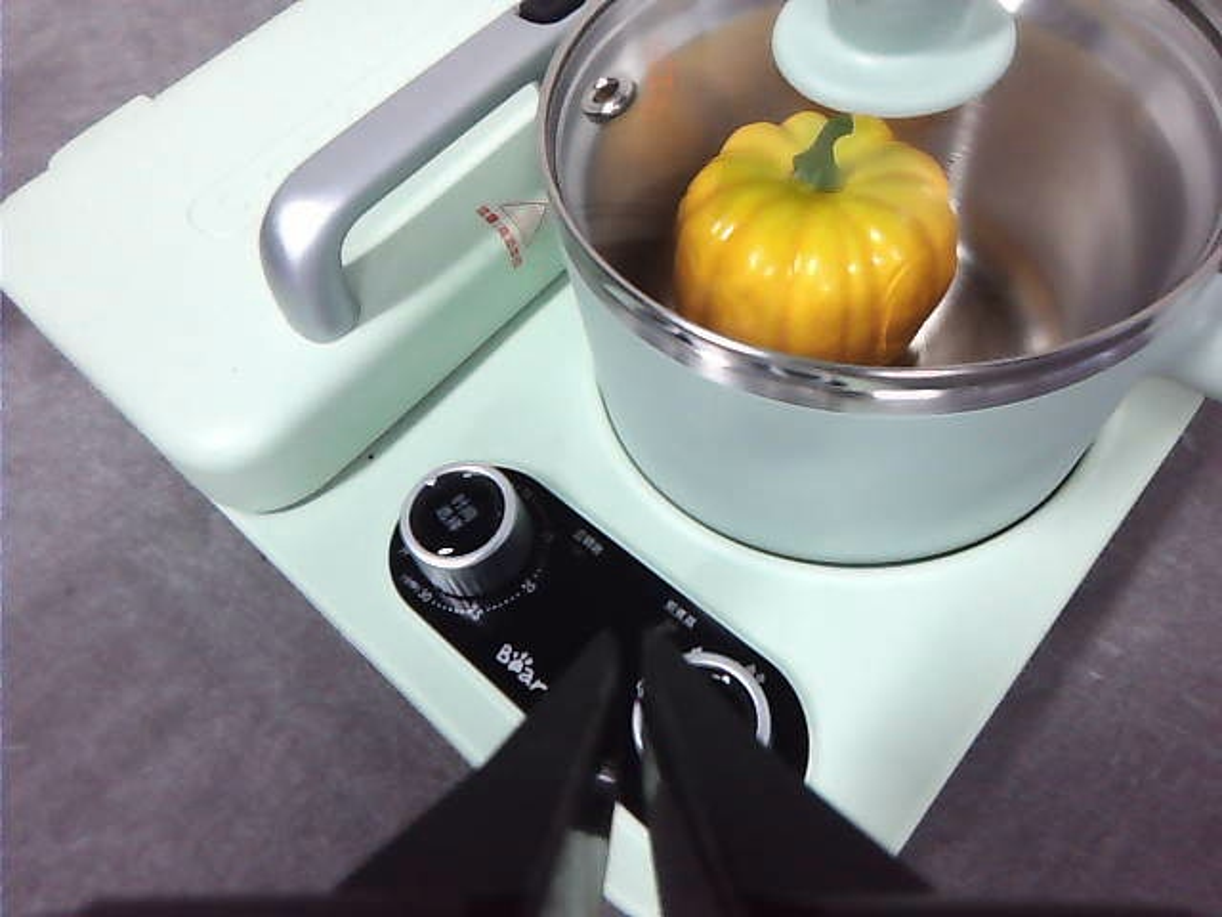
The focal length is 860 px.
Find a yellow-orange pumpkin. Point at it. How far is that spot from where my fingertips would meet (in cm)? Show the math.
Where the fingertips would meet: pixel (633, 662), depth ≈ 12.3 cm
Yellow-orange pumpkin: pixel (818, 237), depth ≈ 22.4 cm
Ahead = object depth - fingertip depth = 22.4 - 12.3 = 10.1 cm
Right of the fingertips ≈ 4.9 cm
Down from the fingertips ≈ -8.6 cm
Total distance = sqrt(ahead^2 + right^2 + down^2) = sqrt(10.1^2 + 4.9^2 + (-8.6)^2) = 14.1 cm
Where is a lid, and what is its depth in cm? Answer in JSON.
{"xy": [650, 98], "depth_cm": 23.6}
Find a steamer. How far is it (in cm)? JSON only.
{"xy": [841, 461], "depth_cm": 18.9}
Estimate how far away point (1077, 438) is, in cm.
20.5
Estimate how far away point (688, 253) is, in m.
0.24
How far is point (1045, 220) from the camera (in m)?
0.25
